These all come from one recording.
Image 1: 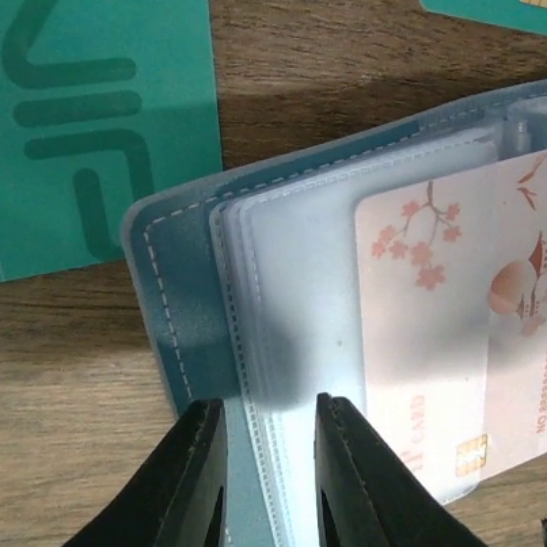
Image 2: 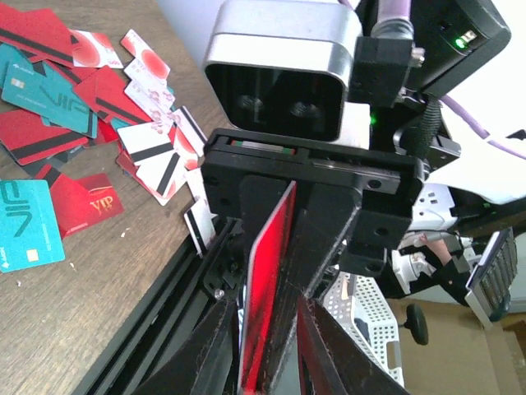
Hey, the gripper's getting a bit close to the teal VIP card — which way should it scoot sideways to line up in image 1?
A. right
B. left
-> B
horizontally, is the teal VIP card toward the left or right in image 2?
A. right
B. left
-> B
